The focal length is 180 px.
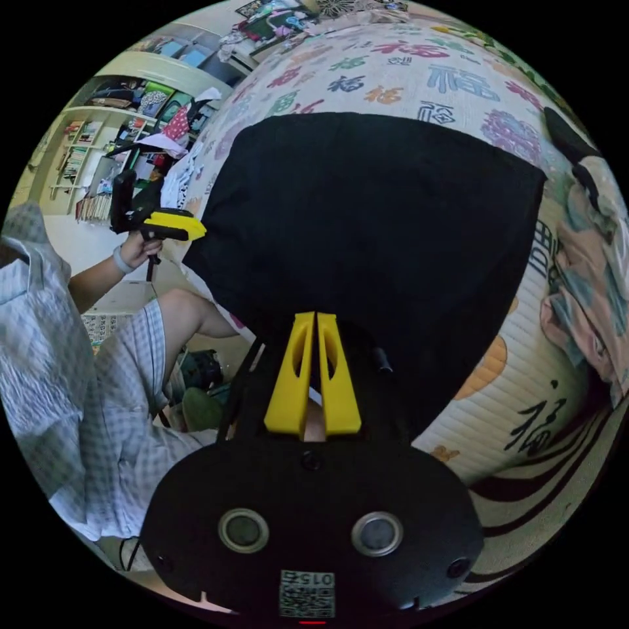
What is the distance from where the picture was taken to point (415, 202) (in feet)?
0.525

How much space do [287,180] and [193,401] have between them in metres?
0.670

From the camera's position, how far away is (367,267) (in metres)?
0.195

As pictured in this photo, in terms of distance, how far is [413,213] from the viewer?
0.163 metres

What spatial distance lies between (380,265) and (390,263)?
0.012 m

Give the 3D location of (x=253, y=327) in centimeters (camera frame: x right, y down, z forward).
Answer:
(-10.0, 1.2, 28.6)

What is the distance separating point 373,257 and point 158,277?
9.402ft

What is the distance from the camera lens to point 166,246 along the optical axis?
50.6 cm

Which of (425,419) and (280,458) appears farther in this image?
(425,419)

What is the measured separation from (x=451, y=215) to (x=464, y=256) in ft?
0.151

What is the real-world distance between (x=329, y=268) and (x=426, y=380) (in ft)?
0.554

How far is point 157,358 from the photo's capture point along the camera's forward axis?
34.1 centimetres

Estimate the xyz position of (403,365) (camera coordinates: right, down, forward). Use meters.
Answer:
(0.095, 0.049, 0.182)

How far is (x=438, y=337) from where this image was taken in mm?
162

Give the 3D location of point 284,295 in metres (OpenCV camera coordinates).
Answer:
(-0.045, -0.034, 0.253)

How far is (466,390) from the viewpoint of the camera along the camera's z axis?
14.7 centimetres

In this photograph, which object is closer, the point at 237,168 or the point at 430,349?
the point at 430,349

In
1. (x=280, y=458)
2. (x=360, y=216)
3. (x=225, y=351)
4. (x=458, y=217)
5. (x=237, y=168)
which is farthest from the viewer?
(x=225, y=351)

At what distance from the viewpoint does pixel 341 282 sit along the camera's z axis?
0.695ft

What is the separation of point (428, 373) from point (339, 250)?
0.559 feet

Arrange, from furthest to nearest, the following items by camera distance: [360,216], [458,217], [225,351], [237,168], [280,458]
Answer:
[225,351] → [237,168] → [360,216] → [458,217] → [280,458]

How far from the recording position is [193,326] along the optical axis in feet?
1.430

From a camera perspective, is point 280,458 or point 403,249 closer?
point 280,458
